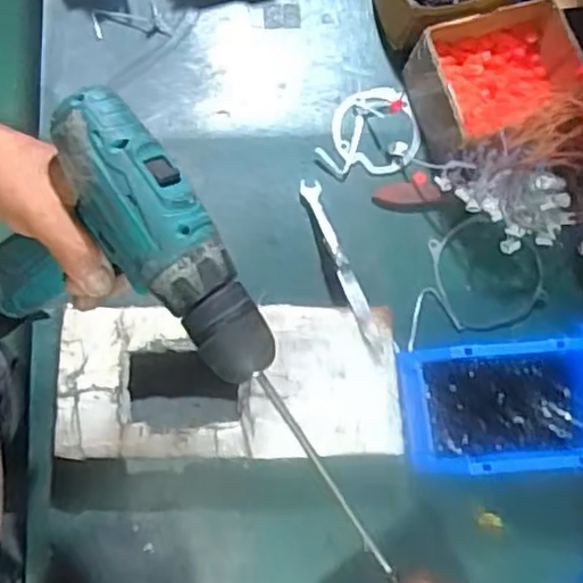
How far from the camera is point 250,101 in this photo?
0.796 metres

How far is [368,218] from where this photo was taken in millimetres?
804

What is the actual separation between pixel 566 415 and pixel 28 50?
1.615 meters

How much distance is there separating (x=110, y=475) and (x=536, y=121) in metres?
0.545

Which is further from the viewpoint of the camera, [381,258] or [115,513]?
[381,258]

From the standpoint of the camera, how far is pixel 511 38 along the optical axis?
79.5 cm

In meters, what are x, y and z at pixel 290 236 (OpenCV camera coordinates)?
(-0.004, -0.064, 0.793)

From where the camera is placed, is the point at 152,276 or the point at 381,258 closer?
the point at 152,276

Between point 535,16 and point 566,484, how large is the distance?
1.606ft

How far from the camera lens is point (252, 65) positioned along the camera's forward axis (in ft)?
2.630

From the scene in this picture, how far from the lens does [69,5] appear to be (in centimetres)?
76.9

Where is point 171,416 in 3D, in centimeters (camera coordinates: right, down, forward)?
(-12.7, 12.4, 74.5)

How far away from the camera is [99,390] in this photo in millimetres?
684

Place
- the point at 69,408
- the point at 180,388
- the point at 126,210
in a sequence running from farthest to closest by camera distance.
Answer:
the point at 180,388 > the point at 69,408 > the point at 126,210

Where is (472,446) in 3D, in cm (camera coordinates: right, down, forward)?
(17.5, 14.8, 75.5)

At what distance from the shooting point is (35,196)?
400 millimetres

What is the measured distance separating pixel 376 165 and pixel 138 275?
1.563ft

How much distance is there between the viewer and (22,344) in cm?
96.9

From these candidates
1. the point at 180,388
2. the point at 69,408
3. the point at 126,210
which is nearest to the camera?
the point at 126,210

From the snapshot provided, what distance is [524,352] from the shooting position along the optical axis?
728 mm

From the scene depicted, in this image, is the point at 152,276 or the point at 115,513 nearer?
the point at 152,276

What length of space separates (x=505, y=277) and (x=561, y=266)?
64 millimetres

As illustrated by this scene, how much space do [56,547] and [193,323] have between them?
438mm
